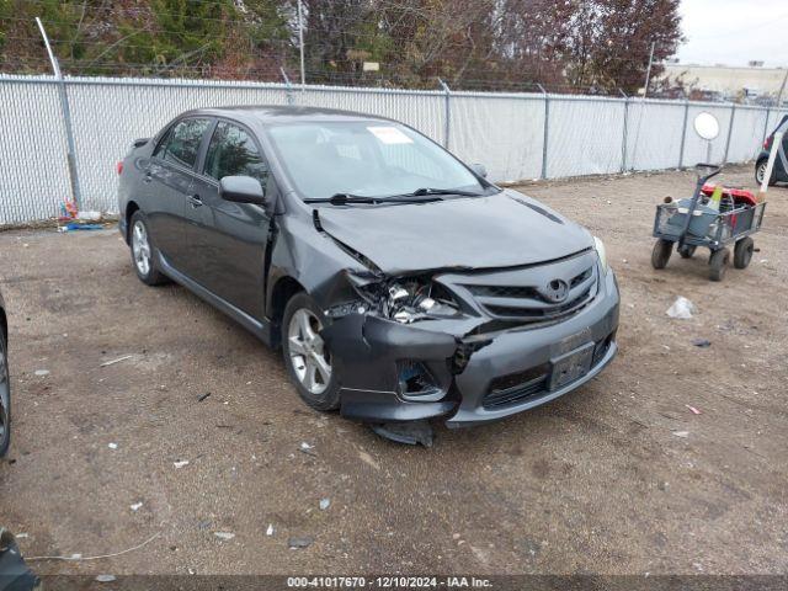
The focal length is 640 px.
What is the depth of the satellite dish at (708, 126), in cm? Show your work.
Edges: (706, 111), (706, 140)
Physical size ≈ 31.7 cm
Size in pixels = 140 − 111 = 29 px
Depth = focal length × physical size ÷ size in pixels = 640 × 31.7 ÷ 29 = 699.6 cm
